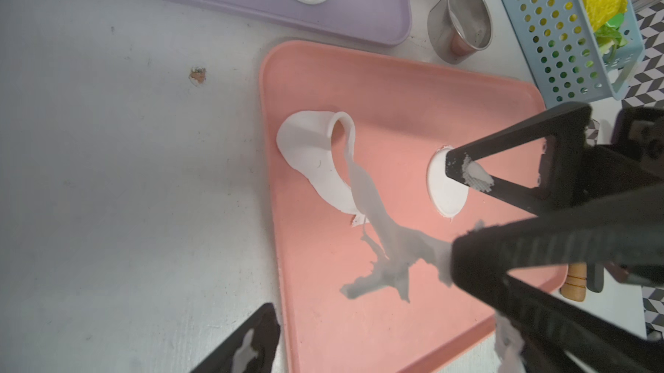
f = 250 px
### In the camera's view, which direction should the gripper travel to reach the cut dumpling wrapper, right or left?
right

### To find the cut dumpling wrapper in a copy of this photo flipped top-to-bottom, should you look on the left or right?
right

